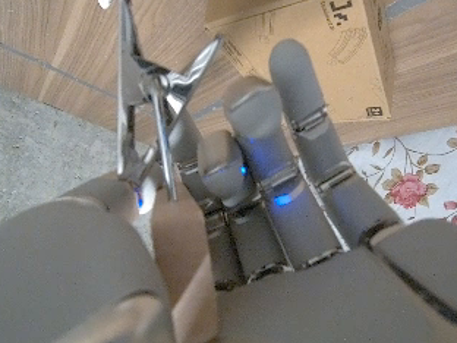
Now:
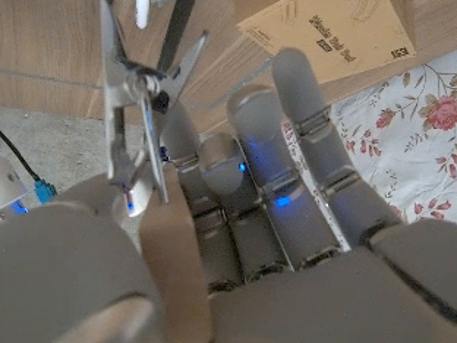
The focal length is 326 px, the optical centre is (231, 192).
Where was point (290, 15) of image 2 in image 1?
[265, 31]
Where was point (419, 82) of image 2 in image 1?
[388, 154]
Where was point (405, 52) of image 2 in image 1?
[379, 112]
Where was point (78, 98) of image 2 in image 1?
[30, 76]
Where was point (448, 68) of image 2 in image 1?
[418, 146]
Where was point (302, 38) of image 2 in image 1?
hidden
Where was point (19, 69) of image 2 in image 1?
out of view
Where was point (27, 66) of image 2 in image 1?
out of view
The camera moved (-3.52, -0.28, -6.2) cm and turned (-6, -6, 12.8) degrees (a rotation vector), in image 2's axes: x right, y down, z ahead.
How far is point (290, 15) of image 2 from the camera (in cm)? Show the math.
In image 1: (265, 31)
Lens distortion: small, but non-square pixels can throw off triangulation
Depth by eye ≈ 34.3 cm
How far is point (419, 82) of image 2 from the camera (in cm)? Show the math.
In image 1: (388, 154)
Lens distortion: small, but non-square pixels can throw off triangulation
Depth by eye ≈ 62.4 cm
